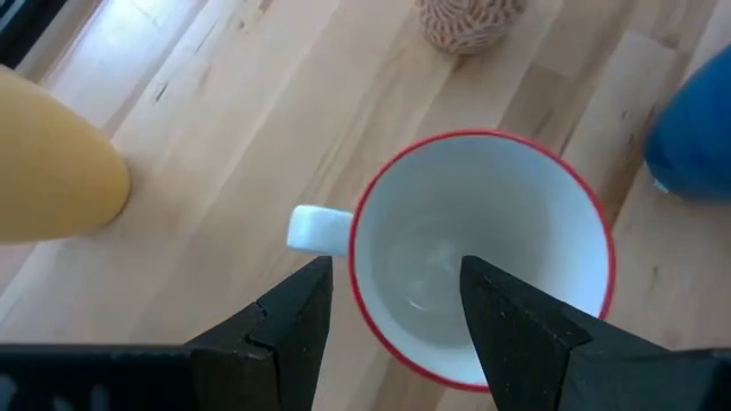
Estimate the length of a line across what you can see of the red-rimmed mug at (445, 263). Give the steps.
Real span ≈ 8.4 cm
Opposite edges: (363, 316), (580, 179)
Span in pixels = √((580 − 363)² + (316 − 179)²) = 257 px
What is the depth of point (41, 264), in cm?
23.5
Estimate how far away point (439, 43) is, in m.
0.242
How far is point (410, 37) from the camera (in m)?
0.249
